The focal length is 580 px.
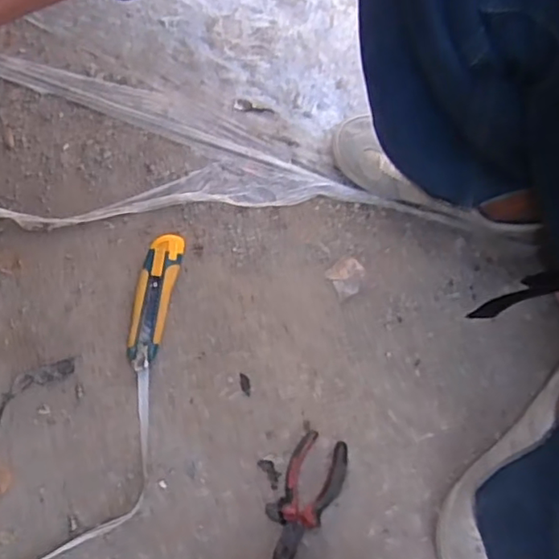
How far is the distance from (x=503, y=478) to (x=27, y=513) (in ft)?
1.488

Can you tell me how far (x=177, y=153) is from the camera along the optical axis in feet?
2.341

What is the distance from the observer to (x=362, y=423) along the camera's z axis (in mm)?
635

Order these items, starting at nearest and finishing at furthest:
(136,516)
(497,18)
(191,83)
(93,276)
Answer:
(497,18)
(136,516)
(93,276)
(191,83)

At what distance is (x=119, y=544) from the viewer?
0.594 m

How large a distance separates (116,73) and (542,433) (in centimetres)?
64.1

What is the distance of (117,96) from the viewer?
72.8cm

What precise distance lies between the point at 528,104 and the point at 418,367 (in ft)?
1.114

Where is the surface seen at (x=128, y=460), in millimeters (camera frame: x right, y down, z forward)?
(-158, 187, 604)

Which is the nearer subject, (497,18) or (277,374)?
(497,18)

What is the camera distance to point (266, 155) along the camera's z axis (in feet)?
2.351

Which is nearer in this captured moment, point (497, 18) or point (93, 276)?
point (497, 18)

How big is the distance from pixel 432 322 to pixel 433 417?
10.2cm

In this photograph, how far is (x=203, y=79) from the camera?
743mm

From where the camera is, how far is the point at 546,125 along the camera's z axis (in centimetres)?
40.2

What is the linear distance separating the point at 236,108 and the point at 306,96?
3.62 inches

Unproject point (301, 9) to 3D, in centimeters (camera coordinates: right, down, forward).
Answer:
(2.9, -36.7, 77.0)

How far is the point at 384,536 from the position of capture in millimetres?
611

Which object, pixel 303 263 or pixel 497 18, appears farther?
pixel 303 263

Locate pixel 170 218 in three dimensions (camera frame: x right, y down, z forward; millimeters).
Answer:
(-130, -73, 683)

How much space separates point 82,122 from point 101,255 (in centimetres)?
18.4

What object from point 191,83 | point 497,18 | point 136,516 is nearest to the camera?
point 497,18

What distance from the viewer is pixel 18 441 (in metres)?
0.606
